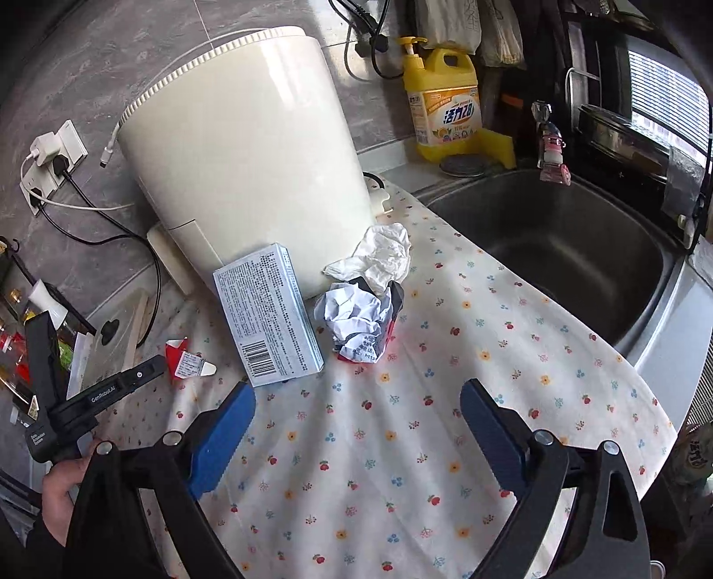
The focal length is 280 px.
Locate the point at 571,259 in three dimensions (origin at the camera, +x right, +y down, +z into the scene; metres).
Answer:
(0.396, -0.085, 0.384)

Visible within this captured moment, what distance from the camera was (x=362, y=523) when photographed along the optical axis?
0.452 ft

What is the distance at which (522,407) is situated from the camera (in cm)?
15.1

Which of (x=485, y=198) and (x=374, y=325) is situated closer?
(x=374, y=325)

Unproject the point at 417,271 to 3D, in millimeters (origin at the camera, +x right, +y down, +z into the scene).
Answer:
(58, -32, 253)

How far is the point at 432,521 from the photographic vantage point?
0.421 ft

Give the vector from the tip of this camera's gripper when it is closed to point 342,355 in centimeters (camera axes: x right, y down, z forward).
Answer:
(-1.2, 0.2, 8.0)

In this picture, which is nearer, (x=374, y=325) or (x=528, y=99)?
(x=374, y=325)

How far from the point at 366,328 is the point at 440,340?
0.192 feet

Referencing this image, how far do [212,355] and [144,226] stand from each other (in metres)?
0.30

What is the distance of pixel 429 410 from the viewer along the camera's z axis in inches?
7.09

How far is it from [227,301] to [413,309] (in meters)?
0.16

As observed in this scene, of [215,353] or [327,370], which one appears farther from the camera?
[215,353]

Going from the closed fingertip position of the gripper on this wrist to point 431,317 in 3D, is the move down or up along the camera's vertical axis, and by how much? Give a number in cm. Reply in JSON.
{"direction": "up", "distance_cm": 2.6}

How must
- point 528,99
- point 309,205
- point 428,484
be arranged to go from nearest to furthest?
point 428,484, point 309,205, point 528,99

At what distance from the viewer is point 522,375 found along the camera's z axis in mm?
163

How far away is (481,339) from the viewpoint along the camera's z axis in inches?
7.35

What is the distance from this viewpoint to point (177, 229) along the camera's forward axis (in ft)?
0.64

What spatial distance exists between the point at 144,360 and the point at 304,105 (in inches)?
14.69

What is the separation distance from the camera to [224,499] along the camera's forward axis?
16.3 cm

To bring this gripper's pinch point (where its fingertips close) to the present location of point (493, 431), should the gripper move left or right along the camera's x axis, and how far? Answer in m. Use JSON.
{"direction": "right", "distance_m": 0.046}

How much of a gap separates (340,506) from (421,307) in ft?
0.56

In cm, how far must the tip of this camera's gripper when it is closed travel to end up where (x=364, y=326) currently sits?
7.9

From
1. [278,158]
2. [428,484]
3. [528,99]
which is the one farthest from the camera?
[528,99]

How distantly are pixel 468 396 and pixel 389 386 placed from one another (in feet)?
0.34

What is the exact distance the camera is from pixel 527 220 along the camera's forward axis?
1.396 feet

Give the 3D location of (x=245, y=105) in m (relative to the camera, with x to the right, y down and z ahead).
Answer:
(-0.075, -0.136, 0.138)
